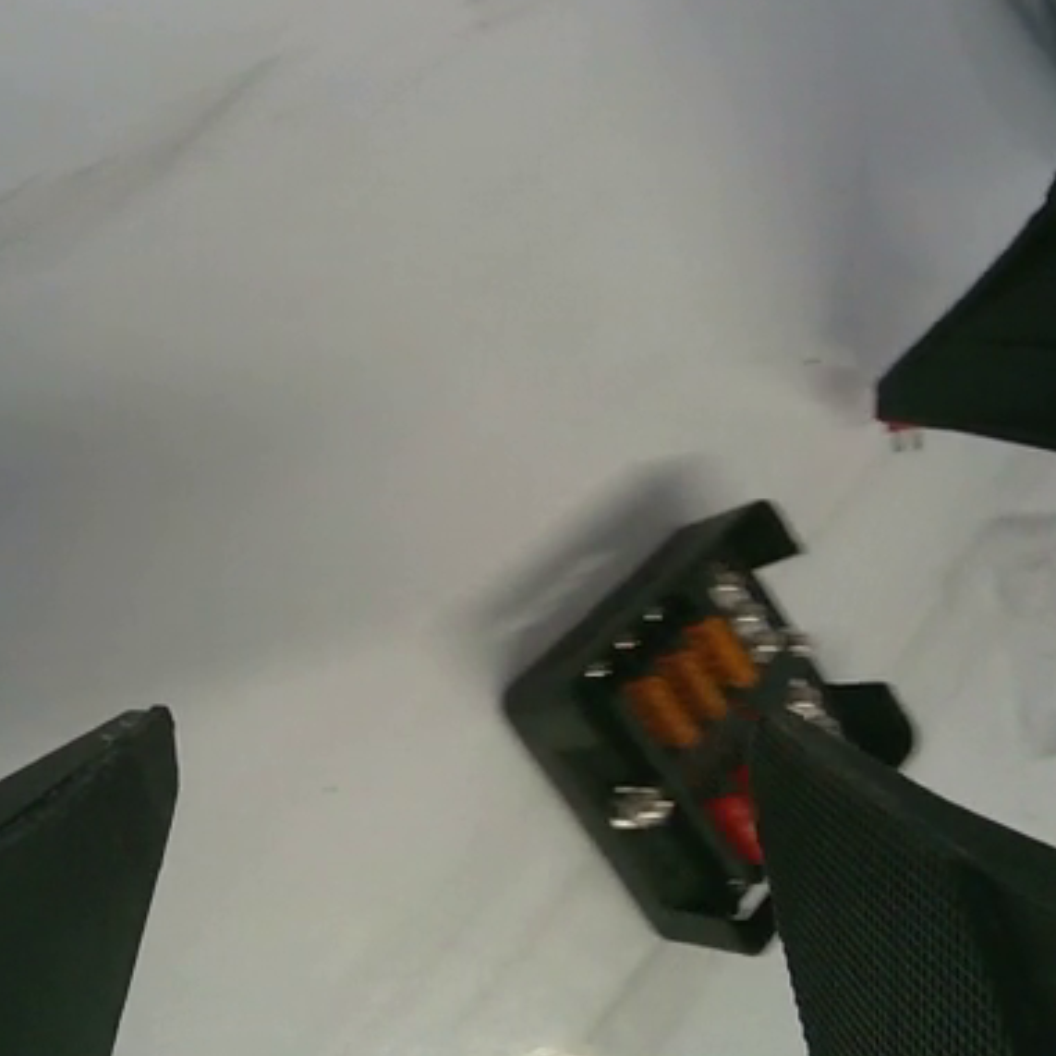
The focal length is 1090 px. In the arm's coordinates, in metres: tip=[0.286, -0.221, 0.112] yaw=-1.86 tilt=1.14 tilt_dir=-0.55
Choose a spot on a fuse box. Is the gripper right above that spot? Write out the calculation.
Fuse box: at (697, 727)
Spot straight below the gripper: (205, 754)
Offset right in the picture ≈ 0.111 m
Offset up in the picture ≈ 0.007 m
Picture right, in the arm's axes = (cos(yaw), sin(yaw)) = (cos(-1.86), sin(-1.86)) = (-0.285, -0.958)
Picture up, in the arm's axes = (-sin(yaw), cos(yaw)) = (0.958, -0.285)
Move = offset right · picture right + offset up · picture up = 0.111 · (-0.285, -0.958) + 0.007 · (0.958, -0.285) = (-0.025, -0.108) m
Target = tip + move = (0.286, -0.221) + (-0.025, -0.108) = (0.261, -0.329) m
Length of the move = √((-0.025)² + (-0.108)²) = 0.111 m
Lined up (within 0.02 m)? 0.111 ≥ 0.02, so no
